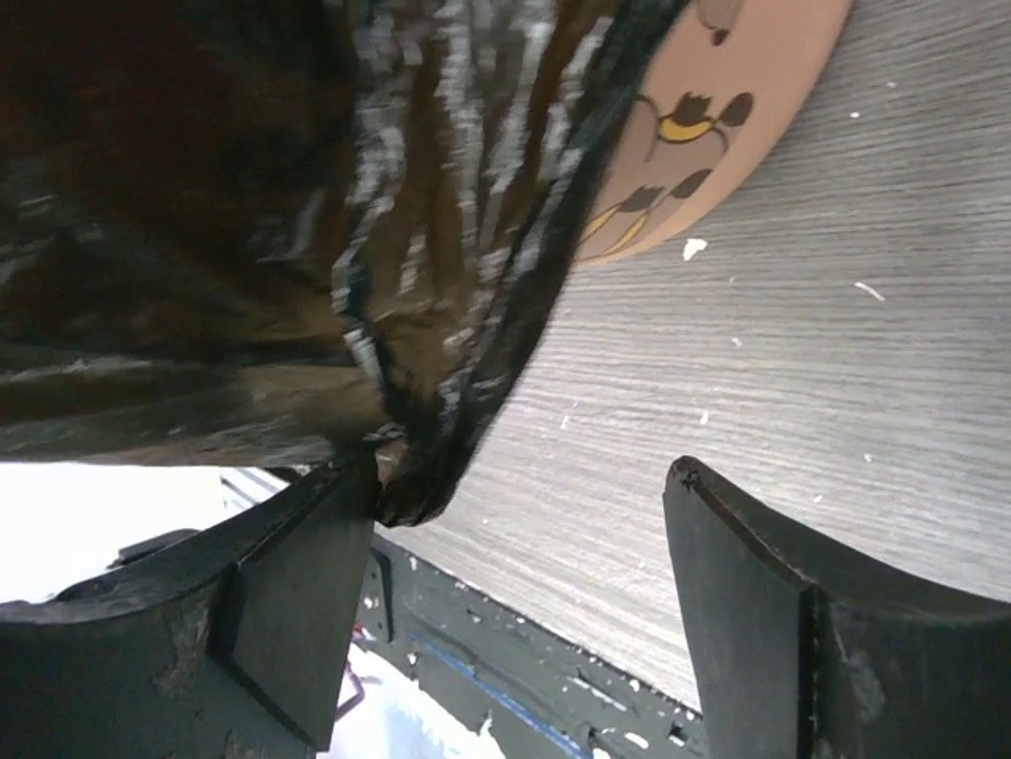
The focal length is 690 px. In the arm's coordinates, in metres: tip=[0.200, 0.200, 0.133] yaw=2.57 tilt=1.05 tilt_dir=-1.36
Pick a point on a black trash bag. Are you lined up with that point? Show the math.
Black trash bag: at (231, 204)
Where the gripper would land if lowered vertically: (518, 470)
Error right in the picture ≈ 0.014 m (measured in the arm's xy plane; from this camera angle, the point appears left of the landing spot)
Error up in the picture ≈ 0.054 m
Picture right, in the arm's axes = (cos(yaw), sin(yaw)) = (cos(2.57), sin(2.57)) = (-0.841, 0.541)
Picture up, in the arm's axes = (-sin(yaw), cos(yaw)) = (-0.541, -0.841)
Move = error right * picture right + error up * picture up = 0.014 * (-0.841, 0.541) + 0.054 * (-0.541, -0.841) = (-0.041, -0.038) m
Target = tip + move = (0.200, 0.200) + (-0.041, -0.038) = (0.159, 0.162) m
Length of the move = sqrt((-0.041)^2 + (-0.038)^2) = 0.056 m
Lined up (within 0.02 m)? 0.056 >= 0.02, so no
